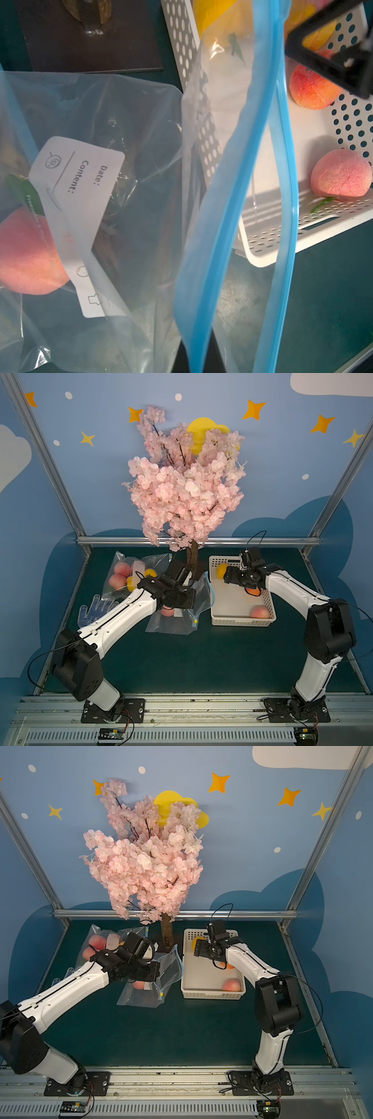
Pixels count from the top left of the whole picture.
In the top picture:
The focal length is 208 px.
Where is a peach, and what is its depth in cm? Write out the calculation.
Position in the image: (27, 252)
Endpoints: (7, 217), (38, 294)
Span in pixels = sqrt((38 - 7)**2 + (294 - 217)**2) = 83 px
Physical span ~ 7.6 cm
Distance = focal length * physical span / span in pixels = 208 * 7.6 / 83 = 19.0 cm
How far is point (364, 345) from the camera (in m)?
0.36
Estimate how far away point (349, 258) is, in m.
0.35
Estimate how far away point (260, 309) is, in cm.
29.5
